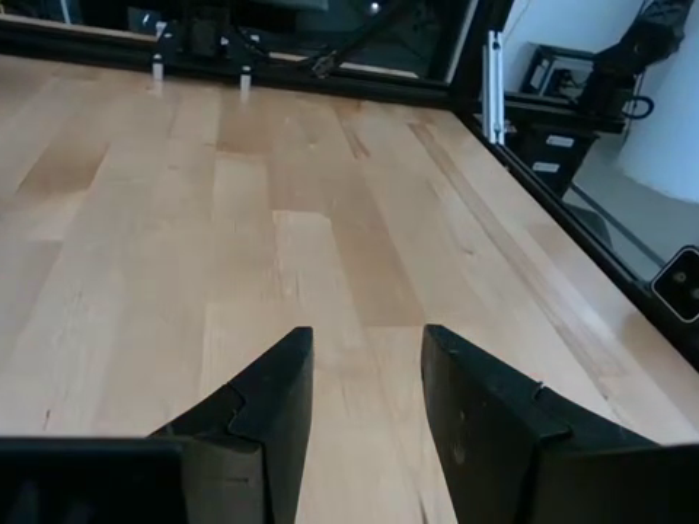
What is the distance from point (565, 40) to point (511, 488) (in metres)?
3.975

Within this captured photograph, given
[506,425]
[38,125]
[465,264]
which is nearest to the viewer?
[506,425]

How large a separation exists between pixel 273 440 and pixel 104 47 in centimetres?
65.5

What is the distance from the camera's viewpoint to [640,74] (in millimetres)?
722

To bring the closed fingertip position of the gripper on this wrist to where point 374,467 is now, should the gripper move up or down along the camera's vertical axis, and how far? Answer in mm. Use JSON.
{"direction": "down", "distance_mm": 76}

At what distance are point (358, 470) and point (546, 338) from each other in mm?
175

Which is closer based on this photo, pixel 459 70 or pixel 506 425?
pixel 506 425

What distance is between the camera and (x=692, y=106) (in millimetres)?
2868

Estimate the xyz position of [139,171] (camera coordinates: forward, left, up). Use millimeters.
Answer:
(387, 177, 77)

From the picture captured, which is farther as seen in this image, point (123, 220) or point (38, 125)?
point (38, 125)

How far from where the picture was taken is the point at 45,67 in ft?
1.732

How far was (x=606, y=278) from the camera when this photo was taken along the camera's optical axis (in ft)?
1.345

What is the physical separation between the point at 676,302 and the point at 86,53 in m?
0.664

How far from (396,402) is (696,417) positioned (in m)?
0.193

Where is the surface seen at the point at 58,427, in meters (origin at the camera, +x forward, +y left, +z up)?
(0.200, 0.129, -0.073)

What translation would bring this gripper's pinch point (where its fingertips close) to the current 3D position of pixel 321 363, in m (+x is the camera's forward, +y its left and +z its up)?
(0.155, 0.020, -0.037)

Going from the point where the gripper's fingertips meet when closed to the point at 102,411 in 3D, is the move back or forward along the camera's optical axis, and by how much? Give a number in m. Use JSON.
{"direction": "forward", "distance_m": 0.101}

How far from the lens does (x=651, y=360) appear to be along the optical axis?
0.333m

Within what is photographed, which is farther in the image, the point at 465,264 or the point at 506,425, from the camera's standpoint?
the point at 465,264

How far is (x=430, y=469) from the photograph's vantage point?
226 mm

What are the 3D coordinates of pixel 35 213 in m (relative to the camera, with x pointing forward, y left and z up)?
(0.315, 0.219, 0.034)

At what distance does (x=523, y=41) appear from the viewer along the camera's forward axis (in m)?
3.374

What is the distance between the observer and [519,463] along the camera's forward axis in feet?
0.207

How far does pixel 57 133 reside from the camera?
410mm

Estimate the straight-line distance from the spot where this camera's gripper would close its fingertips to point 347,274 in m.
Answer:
0.226

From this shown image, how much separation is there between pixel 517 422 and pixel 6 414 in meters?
0.226

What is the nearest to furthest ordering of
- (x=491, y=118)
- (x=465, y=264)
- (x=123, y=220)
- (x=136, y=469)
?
(x=136, y=469) → (x=123, y=220) → (x=465, y=264) → (x=491, y=118)
